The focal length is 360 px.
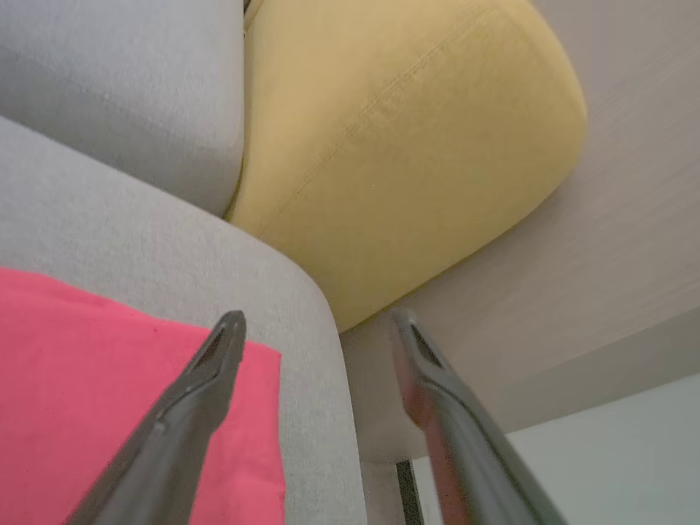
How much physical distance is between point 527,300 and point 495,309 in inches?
1.69

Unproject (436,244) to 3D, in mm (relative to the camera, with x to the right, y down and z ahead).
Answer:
(114, -23, 498)

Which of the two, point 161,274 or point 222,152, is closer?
point 161,274

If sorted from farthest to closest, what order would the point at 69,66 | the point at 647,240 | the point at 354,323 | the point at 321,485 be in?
the point at 354,323 → the point at 647,240 → the point at 69,66 → the point at 321,485

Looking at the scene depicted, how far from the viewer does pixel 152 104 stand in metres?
0.429

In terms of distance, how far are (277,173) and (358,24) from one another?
212 millimetres

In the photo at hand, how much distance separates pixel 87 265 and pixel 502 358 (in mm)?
487

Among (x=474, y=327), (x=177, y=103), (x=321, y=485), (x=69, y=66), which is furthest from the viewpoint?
(x=474, y=327)

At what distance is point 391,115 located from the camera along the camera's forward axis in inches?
15.11

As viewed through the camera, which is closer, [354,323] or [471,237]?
[471,237]

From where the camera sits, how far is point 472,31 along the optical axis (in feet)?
1.202

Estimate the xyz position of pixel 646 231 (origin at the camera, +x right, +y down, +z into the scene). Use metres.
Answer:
(0.322, -0.033, 0.419)

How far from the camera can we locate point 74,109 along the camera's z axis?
361 millimetres

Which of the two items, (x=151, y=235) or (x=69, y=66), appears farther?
(x=69, y=66)

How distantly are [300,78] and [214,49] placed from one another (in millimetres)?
224

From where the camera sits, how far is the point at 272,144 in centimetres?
51.7

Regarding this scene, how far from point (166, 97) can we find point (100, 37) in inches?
3.80

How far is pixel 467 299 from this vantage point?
55.0 centimetres

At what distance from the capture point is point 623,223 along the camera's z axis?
0.436m

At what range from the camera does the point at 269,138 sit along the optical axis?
0.535 m

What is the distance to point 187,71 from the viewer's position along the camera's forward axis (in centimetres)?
52.2

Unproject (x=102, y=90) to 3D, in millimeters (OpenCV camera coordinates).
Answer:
(-276, -193, 384)

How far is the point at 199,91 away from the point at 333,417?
1.592 ft
